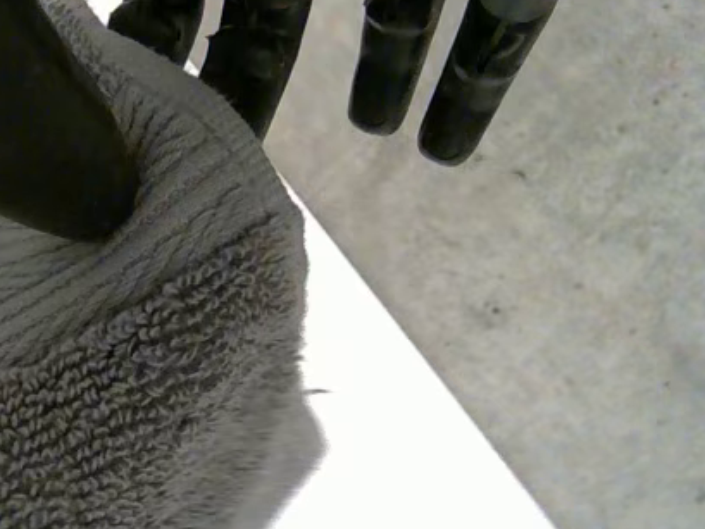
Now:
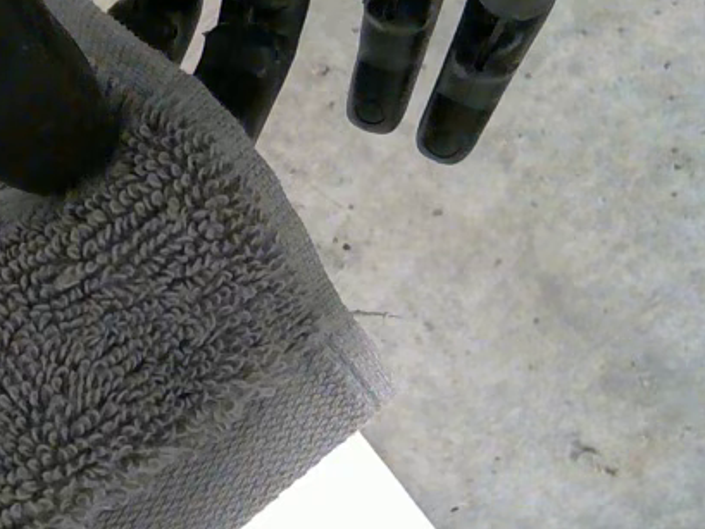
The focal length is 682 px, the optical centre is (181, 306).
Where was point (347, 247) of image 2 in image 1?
[496, 310]
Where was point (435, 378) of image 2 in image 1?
[573, 425]
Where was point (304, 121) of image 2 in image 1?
[459, 201]
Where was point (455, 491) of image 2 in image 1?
[590, 519]
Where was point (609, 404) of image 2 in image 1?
out of view
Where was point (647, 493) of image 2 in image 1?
out of view
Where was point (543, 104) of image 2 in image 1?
[678, 197]
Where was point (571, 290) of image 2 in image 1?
[699, 360]
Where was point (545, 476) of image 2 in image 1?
[671, 514]
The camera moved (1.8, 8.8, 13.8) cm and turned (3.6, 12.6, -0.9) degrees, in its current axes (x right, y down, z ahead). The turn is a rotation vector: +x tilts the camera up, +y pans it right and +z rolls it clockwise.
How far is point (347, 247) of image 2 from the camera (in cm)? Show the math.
Match in image 1: (496, 310)
Lens distortion: small
Without the rotation = (496, 310) rotated by (-3.6, -12.6, 0.9) degrees = (328, 355)
Parallax in y = 355 - 247 = 108 px
Pixels from centre = 355 - 306 = 49 px
Depth = (focal length × move down - pixels from centre × move ahead) / parallax = (682 × 8.8 - 49 × 13.8) / 108 = (6001.6 - 676.2) / 108 = 5325.4 / 108 = 49.3 cm
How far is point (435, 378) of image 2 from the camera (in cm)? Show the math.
Match in image 1: (573, 425)
Lens distortion: small
Without the rotation = (573, 425) rotated by (-3.6, -12.6, 0.9) degrees = (395, 461)
Parallax in y = 461 - 378 = 83 px
Pixels from centre = 461 - 306 = 155 px
Depth = (focal length × move down - pixels from centre × move ahead) / parallax = (682 × 8.8 - 155 × 13.8) / 83 = (6001.6 - 2139) / 83 = 3862.6 / 83 = 46.5 cm
